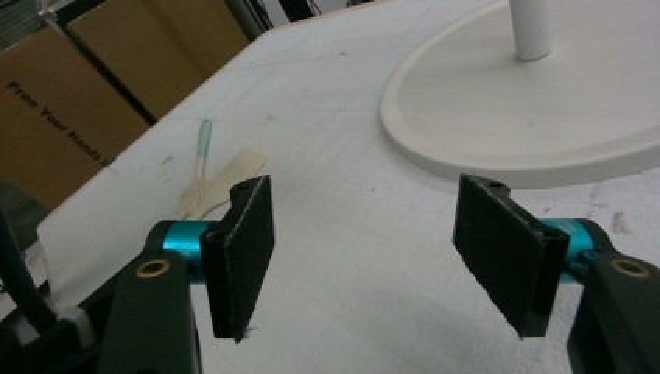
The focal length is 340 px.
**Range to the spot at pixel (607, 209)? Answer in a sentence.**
The camera is separated from the spot at pixel (607, 209) by 0.137 metres.

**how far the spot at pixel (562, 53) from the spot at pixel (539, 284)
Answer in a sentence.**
The estimated distance from the spot at pixel (539, 284) to the spot at pixel (562, 53) is 0.189 metres.

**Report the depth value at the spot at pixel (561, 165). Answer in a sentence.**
The estimated depth of the spot at pixel (561, 165) from the camera is 0.148 metres.

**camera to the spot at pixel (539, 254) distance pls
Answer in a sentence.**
The distance from the camera to the spot at pixel (539, 254) is 0.065 metres.

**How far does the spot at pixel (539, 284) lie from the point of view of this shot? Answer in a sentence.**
The depth of the spot at pixel (539, 284) is 0.067 metres.

